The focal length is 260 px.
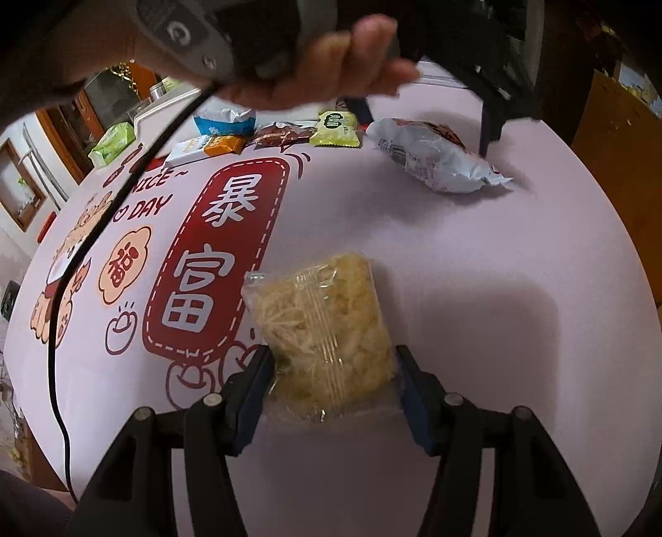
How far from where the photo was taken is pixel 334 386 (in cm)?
9.7

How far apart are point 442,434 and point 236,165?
11.25 inches

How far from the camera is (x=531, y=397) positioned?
10.1 cm

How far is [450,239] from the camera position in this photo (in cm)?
16.0

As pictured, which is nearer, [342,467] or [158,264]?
[342,467]

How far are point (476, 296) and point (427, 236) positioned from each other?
5.3 centimetres

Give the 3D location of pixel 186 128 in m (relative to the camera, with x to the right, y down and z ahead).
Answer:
(-0.200, -0.214, 0.256)

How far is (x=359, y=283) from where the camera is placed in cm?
11.1

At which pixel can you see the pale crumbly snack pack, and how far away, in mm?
(327,334), 102 mm

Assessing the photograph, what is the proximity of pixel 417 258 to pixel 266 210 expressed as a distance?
0.399 ft

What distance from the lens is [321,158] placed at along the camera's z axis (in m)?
0.224

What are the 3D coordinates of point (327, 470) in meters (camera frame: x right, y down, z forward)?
(-0.002, 0.091, 0.099)

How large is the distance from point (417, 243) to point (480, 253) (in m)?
0.046

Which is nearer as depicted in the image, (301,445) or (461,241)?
(301,445)

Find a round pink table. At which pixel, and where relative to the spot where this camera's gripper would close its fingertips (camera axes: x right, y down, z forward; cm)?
(475, 255), offset (9.6, -5.6, 2.2)

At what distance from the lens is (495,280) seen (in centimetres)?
14.1

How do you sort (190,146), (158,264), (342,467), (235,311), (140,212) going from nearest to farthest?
(342,467), (235,311), (158,264), (140,212), (190,146)

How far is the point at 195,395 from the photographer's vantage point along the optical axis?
4.87 inches

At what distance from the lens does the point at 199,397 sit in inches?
4.85
